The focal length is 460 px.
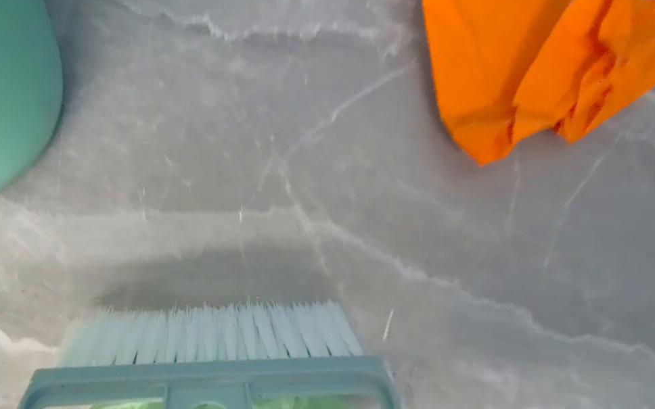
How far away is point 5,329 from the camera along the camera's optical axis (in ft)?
0.527

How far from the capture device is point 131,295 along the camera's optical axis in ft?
0.568

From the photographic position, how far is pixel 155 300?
0.174 metres

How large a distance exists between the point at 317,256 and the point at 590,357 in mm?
104

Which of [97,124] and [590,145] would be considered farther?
[590,145]

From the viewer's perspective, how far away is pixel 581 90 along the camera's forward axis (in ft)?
0.662

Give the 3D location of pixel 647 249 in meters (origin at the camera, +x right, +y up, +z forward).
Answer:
(0.115, -0.018, 0.209)

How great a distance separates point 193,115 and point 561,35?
0.142m

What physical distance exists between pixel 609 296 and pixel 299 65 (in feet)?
0.482

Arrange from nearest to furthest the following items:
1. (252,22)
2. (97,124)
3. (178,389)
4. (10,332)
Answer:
(178,389) < (10,332) < (97,124) < (252,22)

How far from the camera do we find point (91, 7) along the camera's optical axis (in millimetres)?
206

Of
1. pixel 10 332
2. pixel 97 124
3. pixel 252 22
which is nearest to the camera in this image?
pixel 10 332

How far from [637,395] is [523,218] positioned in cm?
7.0

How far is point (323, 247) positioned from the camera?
0.625 ft

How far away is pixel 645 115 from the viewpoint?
225 mm

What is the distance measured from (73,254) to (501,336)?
17.3 centimetres

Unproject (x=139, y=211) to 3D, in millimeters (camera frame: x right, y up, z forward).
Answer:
(-81, -2, 183)

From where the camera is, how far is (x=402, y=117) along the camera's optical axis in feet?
0.692

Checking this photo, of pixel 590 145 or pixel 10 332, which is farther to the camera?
pixel 590 145

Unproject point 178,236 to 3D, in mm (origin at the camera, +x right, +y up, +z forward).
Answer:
(-63, -12, 183)

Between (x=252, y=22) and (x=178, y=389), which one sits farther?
(x=252, y=22)

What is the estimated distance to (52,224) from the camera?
0.176 metres

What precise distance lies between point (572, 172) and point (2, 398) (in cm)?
24.5
